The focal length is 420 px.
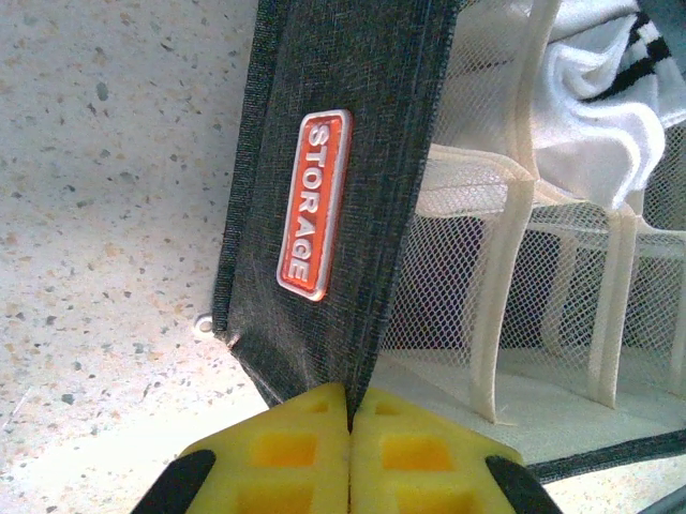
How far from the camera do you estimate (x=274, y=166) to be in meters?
0.126

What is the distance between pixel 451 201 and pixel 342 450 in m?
0.116

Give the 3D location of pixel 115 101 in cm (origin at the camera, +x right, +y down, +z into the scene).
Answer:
(-7.6, -5.2, 13.9)

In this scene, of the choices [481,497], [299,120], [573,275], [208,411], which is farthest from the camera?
[573,275]

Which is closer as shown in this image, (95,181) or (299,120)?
(299,120)

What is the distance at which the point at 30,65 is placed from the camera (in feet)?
0.416

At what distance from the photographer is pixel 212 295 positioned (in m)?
0.163

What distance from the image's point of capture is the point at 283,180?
0.120 meters

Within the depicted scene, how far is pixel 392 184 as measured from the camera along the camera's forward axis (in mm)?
81

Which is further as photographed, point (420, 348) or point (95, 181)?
point (420, 348)

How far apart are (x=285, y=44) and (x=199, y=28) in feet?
0.133

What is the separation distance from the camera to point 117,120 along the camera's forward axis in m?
0.140

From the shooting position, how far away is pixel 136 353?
153mm

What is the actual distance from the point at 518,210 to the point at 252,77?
104mm

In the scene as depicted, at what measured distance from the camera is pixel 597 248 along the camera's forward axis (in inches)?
7.75

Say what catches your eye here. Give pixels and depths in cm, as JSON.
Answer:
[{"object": "orange STORAGE label", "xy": [315, 202], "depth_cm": 10.2}]

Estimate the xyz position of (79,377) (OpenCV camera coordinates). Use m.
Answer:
(-0.092, 0.042, 0.145)

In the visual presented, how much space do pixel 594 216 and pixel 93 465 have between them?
23.3cm
